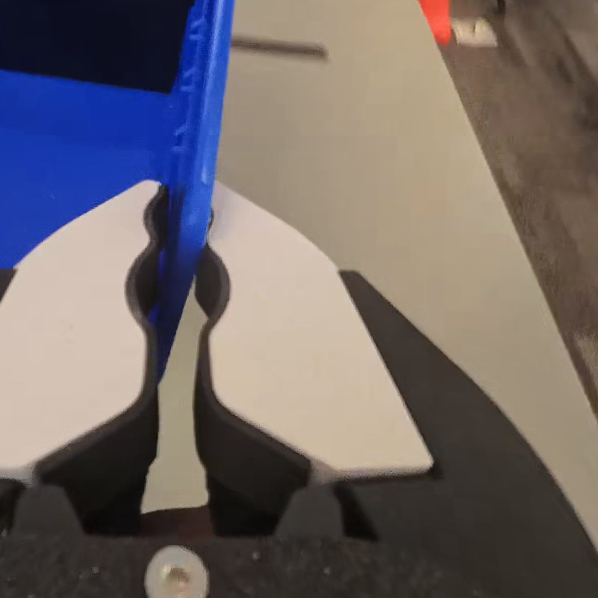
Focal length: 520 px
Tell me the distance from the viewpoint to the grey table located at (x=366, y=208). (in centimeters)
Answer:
Approximately 44.3 centimeters.
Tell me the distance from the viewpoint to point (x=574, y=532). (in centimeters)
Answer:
Approximately 7.0 centimeters.
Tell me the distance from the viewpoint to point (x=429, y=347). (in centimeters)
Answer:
Approximately 8.9 centimeters.
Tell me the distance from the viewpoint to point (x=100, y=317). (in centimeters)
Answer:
Approximately 8.0 centimeters.
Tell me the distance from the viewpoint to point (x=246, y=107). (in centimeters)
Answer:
Approximately 46.2 centimeters.
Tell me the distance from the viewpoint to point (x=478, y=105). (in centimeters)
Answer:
Approximately 169.8 centimeters.
